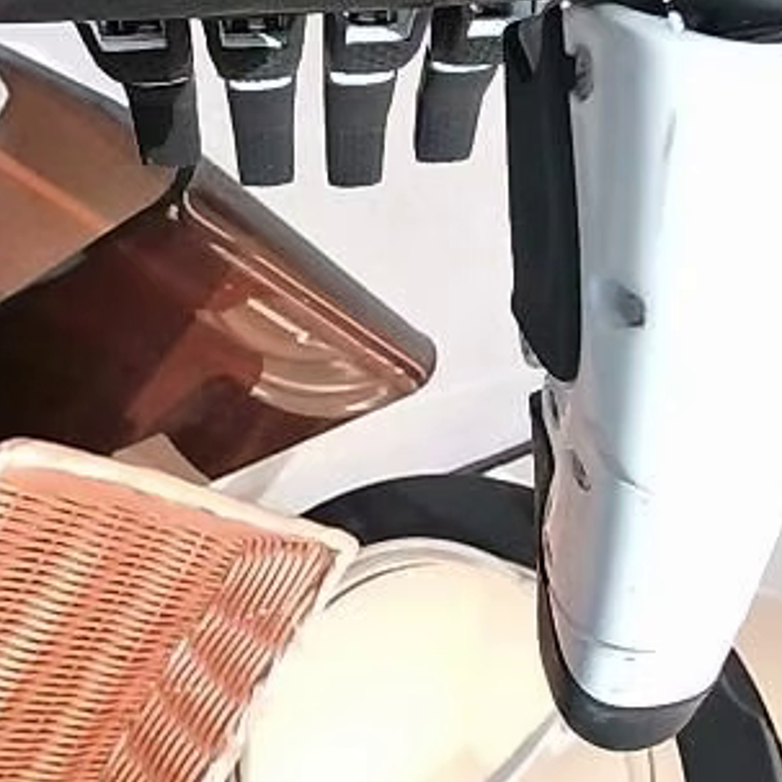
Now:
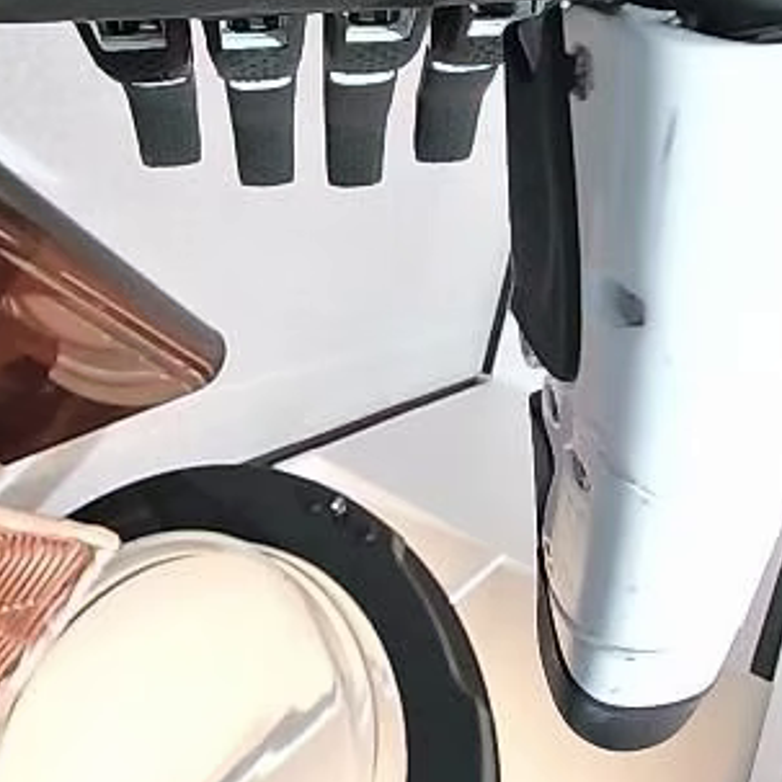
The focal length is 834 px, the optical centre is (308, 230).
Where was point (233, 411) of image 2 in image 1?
[420, 428]
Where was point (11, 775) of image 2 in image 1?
[265, 780]
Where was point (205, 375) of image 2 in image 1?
[417, 379]
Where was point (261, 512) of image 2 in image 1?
[480, 519]
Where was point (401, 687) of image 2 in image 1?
hidden
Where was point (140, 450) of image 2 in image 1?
[325, 471]
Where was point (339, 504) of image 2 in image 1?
hidden
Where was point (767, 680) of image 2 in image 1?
out of view
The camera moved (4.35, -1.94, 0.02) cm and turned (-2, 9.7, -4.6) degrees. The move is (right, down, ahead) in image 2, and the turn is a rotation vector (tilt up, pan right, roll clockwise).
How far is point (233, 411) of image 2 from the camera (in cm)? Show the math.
Match in image 1: (420, 428)
Lens distortion: small
Corrected for the turn = (420, 428) rotated by (2, -9.7, 4.6) degrees = (263, 399)
Disparity in x = 263 - 233 = 30 px
Pixels from centre = 263 - 308 = -45 px
Depth = (focal length * move right - pixels from centre * move ahead) / disparity = (834 * 4.35 - (-45) * 0.02) / 30 = (3627.9 - (-0.9)) / 30 = 3628.8 / 30 = 121.0 cm
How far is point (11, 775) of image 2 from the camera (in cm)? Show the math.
Match in image 1: (265, 780)
Lens distortion: small
Corrected for the turn = (265, 780) rotated by (2, -9.7, 4.6) degrees = (80, 743)
Disparity in x = 80 - 11 = 69 px
Pixels from centre = 80 - 308 = -228 px
Depth = (focal length * move right - pixels from centre * move ahead) / disparity = (834 * 4.35 - (-228) * 0.02) / 69 = (3627.9 - (-4.56)) / 69 = 3632.46 / 69 = 52.6 cm
